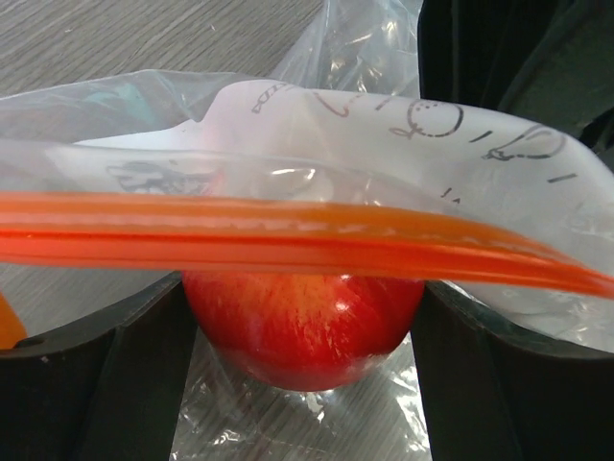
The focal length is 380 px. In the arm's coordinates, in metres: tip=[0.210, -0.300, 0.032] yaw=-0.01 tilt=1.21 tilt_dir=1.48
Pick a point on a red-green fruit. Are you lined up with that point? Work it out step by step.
Red-green fruit: pixel (299, 331)
Where the gripper would land if lowered vertically: (294, 282)
Error right in the picture ≈ -0.012 m
Error up in the picture ≈ -0.026 m
Picture right, in the arm's axes = (cos(yaw), sin(yaw)) = (cos(-0.01), sin(-0.01)) = (1.000, -0.010)
Picture up, in the arm's axes = (-sin(yaw), cos(yaw)) = (0.010, 1.000)
Move = error right × picture right + error up × picture up = -0.012 × (1.000, -0.010) + (-0.026) × (0.010, 1.000) = (-0.012, -0.026) m
Goal = tip + move = (0.210, -0.300) + (-0.012, -0.026) = (0.198, -0.326) m
Length of the move = √((-0.012)² + (-0.026)²) = 0.029 m
Lined up (within 0.02 m)? 0.029 ≥ 0.02, so no
